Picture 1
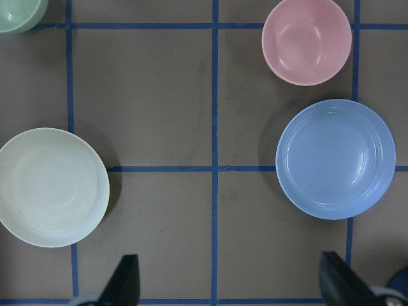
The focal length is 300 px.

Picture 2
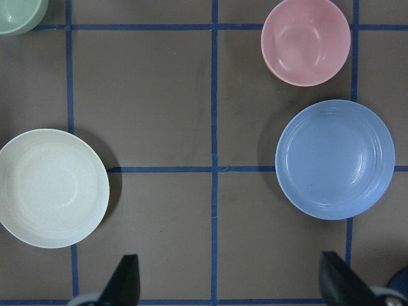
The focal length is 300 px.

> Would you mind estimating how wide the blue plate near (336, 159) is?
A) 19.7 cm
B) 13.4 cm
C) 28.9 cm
A
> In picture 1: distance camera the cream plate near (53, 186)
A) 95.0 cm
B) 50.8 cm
B
